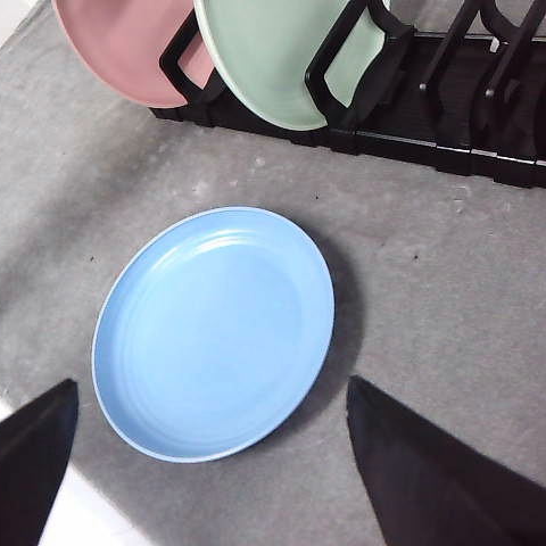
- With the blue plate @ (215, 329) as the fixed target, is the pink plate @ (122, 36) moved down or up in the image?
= down
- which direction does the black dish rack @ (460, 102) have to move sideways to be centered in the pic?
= left
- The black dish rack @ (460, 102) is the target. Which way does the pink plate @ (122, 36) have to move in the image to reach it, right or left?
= right
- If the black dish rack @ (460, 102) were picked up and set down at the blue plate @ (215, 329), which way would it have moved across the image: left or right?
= left
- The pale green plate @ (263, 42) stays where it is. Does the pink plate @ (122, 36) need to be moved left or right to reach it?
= right
